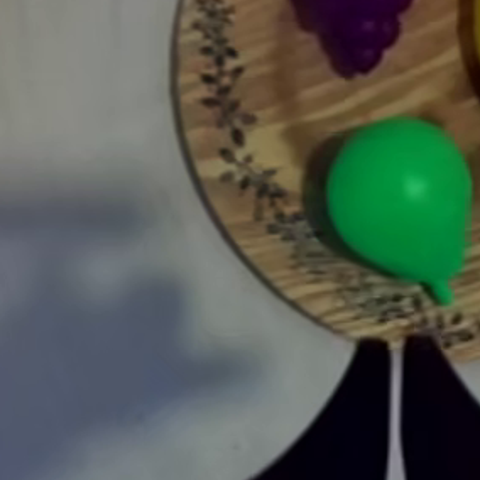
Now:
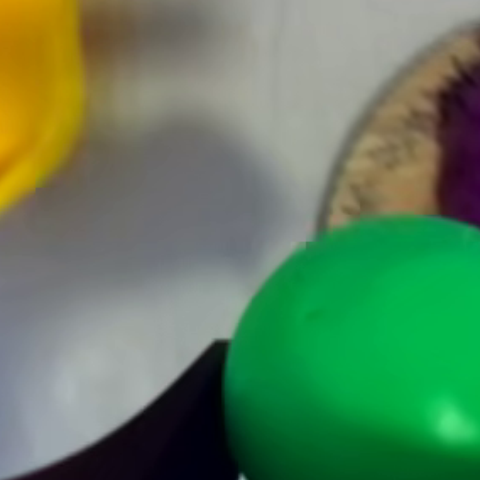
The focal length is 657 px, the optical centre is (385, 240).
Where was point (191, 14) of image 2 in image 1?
out of view
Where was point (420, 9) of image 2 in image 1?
out of view
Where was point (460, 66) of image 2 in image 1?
out of view
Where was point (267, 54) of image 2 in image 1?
out of view
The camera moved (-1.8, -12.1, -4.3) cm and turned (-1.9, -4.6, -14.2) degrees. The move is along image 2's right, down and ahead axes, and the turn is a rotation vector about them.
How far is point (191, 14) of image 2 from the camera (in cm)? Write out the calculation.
Match in image 1: out of view, so can't triangulate
Depth: about 33.8 cm
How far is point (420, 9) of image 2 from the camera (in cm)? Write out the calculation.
Match in image 1: out of view, so can't triangulate
Depth: about 35.8 cm
